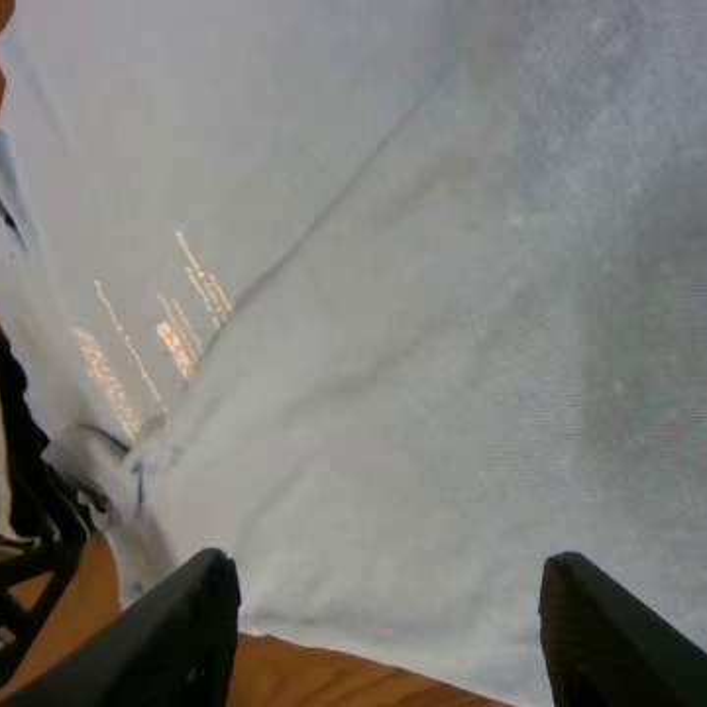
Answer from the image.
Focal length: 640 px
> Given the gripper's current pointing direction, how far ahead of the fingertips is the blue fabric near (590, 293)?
2.3 inches
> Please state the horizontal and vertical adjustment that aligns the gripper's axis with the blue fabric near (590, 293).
1.7 inches to the right; 1.0 inches up
